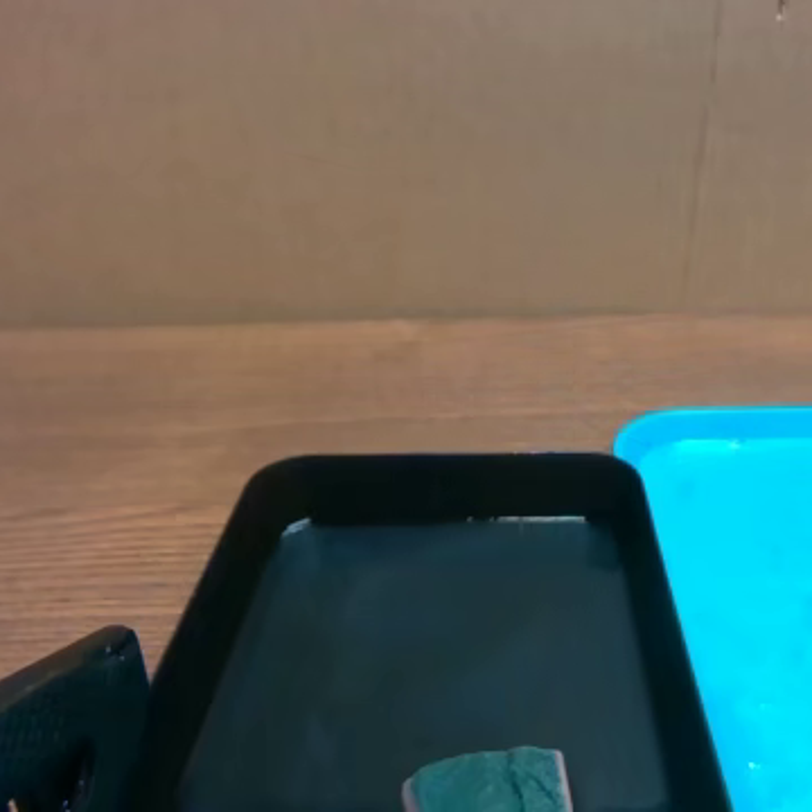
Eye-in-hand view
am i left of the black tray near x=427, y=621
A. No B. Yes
A
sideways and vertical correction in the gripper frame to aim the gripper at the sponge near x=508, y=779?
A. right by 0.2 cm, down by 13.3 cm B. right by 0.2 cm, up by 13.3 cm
A
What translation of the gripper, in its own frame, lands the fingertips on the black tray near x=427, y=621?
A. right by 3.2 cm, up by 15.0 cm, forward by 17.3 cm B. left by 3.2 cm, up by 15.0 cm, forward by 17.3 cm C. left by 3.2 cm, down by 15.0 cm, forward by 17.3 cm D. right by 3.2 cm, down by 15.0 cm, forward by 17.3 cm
C
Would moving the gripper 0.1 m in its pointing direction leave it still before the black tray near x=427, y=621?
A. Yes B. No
A
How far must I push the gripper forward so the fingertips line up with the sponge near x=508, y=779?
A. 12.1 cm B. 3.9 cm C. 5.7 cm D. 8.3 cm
D
